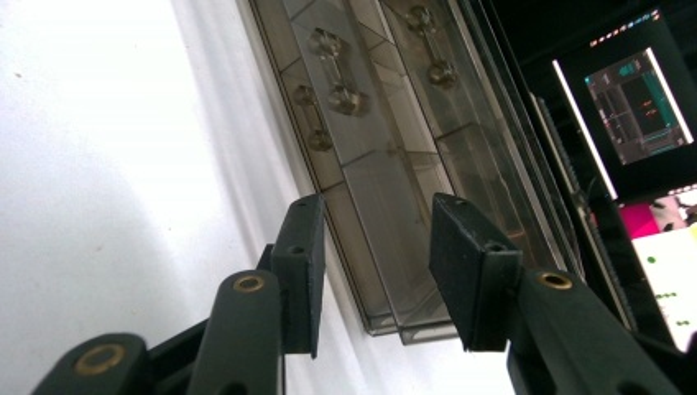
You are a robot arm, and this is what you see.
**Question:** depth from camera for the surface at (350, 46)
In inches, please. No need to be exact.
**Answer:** About 6 inches.

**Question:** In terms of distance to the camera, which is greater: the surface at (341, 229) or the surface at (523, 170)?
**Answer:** The surface at (341, 229).

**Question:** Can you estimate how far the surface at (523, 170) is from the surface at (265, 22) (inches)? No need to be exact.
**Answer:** About 6 inches.

